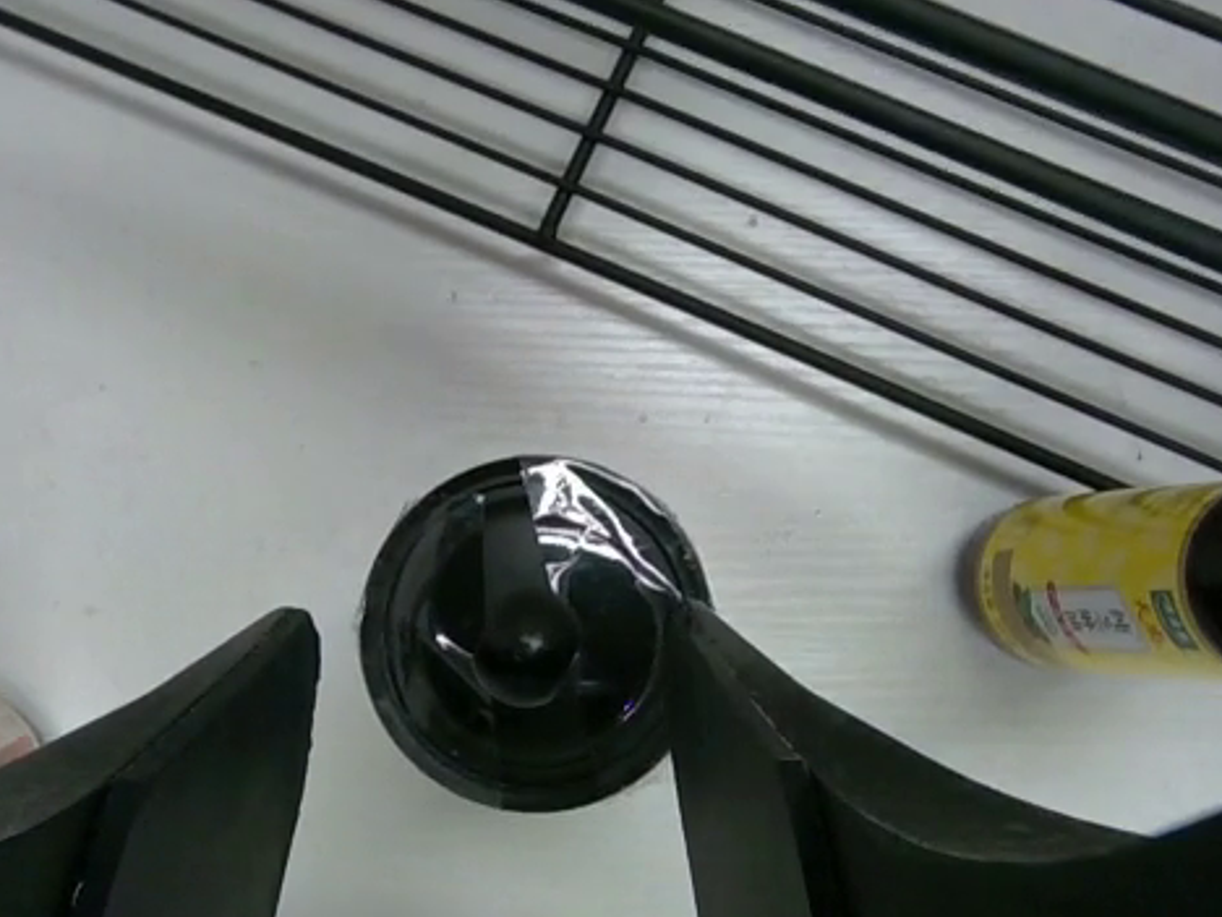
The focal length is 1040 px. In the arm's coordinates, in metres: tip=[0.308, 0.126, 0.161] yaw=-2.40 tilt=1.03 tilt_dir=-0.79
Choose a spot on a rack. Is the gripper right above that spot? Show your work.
Rack: pixel (998, 231)
Going straight down, the gripper lands at: (501, 630)
Error right in the image ≈ 0.134 m
Error up in the image ≈ 0.114 m
Image right, in the arm's axes = (cos(yaw), sin(yaw)) = (cos(-2.40), sin(-2.40)) = (-0.737, -0.675)
Image up, in the arm's axes = (-sin(yaw), cos(yaw)) = (0.675, -0.737)
Move = error right * image right + error up * image up = 0.134 * (-0.737, -0.675) + 0.114 * (0.675, -0.737) = (-0.022, -0.174) m
Target = tip + move = (0.308, 0.126) + (-0.022, -0.174) = (0.286, -0.048) m
Length of the move = sqrt((-0.022)^2 + (-0.174)^2) = 0.175 m
Lined up (within 0.02 m)? 0.175 >= 0.02, so no
